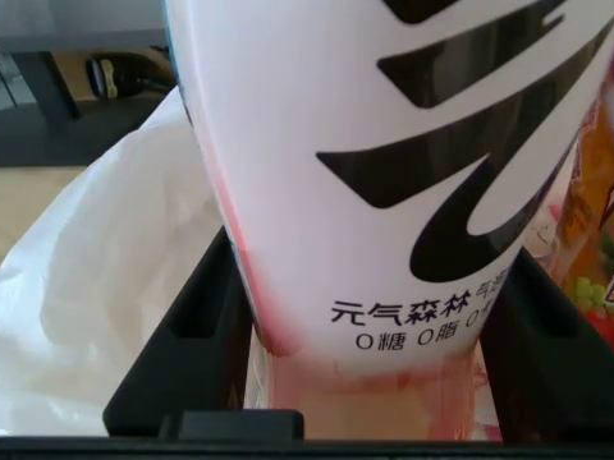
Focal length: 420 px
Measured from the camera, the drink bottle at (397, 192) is 5.5 cm away.
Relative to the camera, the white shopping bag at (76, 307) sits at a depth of 13.8 cm.
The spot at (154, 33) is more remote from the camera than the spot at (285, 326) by 35.4 cm.
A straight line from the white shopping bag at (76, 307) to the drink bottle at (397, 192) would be 12.3 cm long.
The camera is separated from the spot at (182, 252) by 17.5 cm.
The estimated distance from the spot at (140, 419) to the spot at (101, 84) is 67.2 cm.
